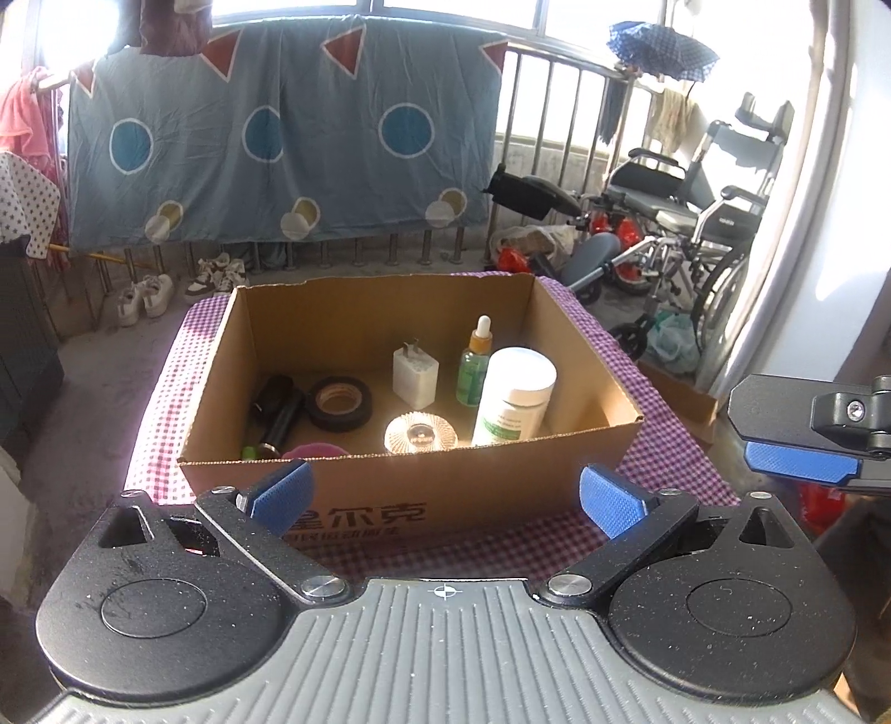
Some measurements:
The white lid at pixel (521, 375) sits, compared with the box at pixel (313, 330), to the right in the photo.
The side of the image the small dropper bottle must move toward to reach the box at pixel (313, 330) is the left.
